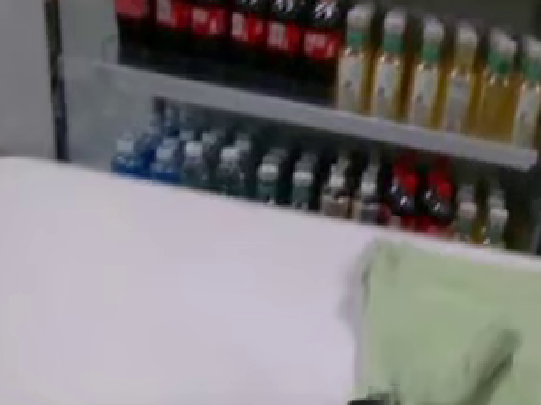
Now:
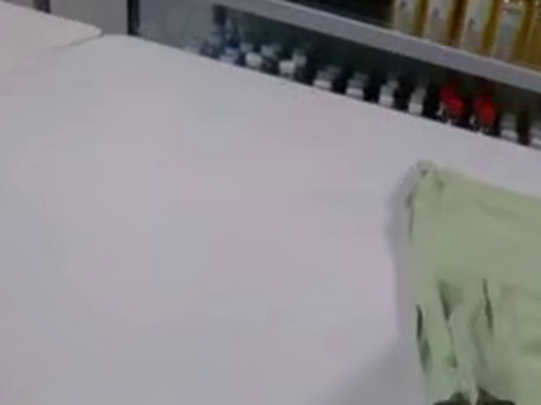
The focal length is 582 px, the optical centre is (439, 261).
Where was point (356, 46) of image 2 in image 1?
[301, 129]
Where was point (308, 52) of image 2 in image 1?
[253, 136]
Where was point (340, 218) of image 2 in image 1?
[260, 376]
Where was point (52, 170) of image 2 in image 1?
out of view
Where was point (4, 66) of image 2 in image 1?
out of view
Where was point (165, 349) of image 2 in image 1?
out of view
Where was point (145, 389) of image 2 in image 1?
out of view
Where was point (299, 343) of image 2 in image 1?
out of view
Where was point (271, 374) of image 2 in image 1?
out of view
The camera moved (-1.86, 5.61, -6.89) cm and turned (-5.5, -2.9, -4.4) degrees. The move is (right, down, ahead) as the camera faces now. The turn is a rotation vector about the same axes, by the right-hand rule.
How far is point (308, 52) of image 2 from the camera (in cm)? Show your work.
Match in image 1: (253, 136)
Lens distortion: small
Without the rotation = (253, 136) rotated by (5.5, 2.9, 4.4) degrees = (293, 65)
Shift in x = 293 − 308 = -15 px
Pixels from centre = 293 − 439 = -146 px
Depth = (focal length × move right − pixels from centre × move ahead) / shift = (582 × (-1.86) − (-146) × (-6.89)) / (-15) = (-1082.52 − 1005.94) / (-15) = -2088.46 / (-15) = 139.2 cm
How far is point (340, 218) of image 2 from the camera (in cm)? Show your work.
Match in image 1: (260, 376)
Lens distortion: small
Without the rotation = (260, 376) rotated by (5.5, 2.9, 4.4) degrees = (288, 305)
Shift in y = 305 − 218 = 87 px
Pixels from centre = 305 − 261 = 44 px
Depth = (focal length × move down − pixels from centre × move ahead) / shift = (582 × 5.61 − 44 × (-6.89)) / 87 = (3265.02 − (-303.16)) / 87 = 3568.18 / 87 = 41.0 cm
